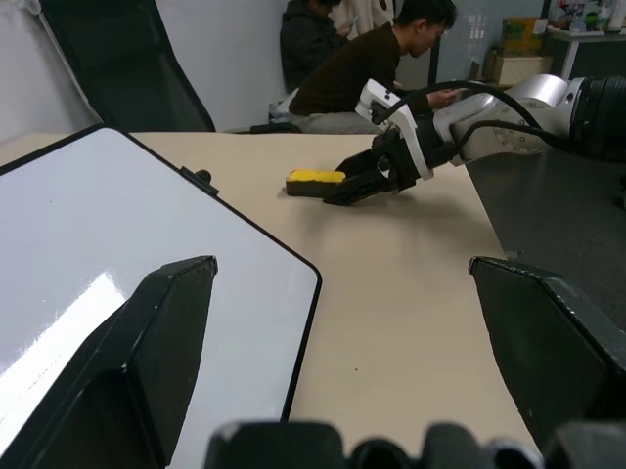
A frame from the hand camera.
**Estimate depth: the point at [56, 230]. In cm, please. Just the number.**
19.3

**Does the point at [608, 328] or the point at [334, 276] sit farther from the camera?**
point at [334, 276]

**What's the spatial distance between the point at [596, 376] and the point at [608, 328] in cm? Just the number.**
0.9

**From this vantage point, how far off is the point at [596, 376] in cm? Just the number.**
6.1

**What distance is the point at [551, 111] from the camera at in cm? Just the number.**
30.9

**What is the depth value of the point at [194, 281] in cm? Just the number.**
8.6

